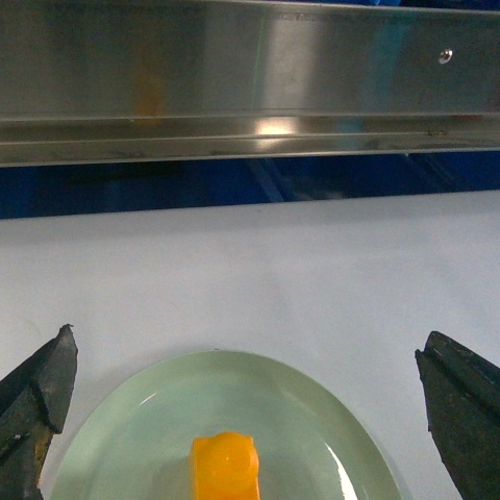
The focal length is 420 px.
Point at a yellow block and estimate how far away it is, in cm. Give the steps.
Location: (225, 467)
Endpoints: (191, 465), (258, 465)
Size in pixels = 258 - 191 = 67 px
Physical size ≈ 3.1 cm
Distance from the camera = focal length × physical size / size in pixels = 420 × 3.1 / 67 = 19.4 cm
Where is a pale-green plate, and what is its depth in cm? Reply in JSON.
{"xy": [127, 418], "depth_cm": 24.5}
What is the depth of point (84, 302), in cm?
30.4
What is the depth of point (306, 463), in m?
0.24
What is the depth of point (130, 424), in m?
0.24
